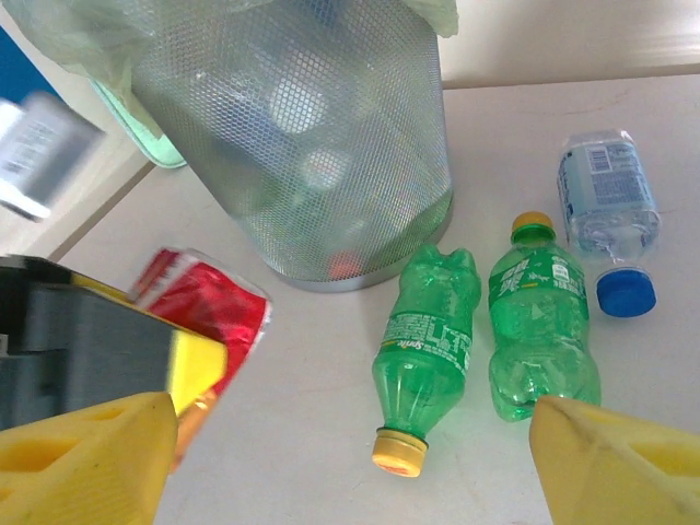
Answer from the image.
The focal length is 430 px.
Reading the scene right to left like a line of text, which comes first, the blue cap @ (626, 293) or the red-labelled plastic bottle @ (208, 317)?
the blue cap
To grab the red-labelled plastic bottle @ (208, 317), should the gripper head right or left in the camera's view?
left
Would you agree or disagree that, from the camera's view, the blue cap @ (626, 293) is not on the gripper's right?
disagree
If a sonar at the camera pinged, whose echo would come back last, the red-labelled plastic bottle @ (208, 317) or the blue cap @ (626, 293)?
the blue cap
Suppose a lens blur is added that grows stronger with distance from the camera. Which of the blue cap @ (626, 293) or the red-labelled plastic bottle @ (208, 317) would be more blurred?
the blue cap
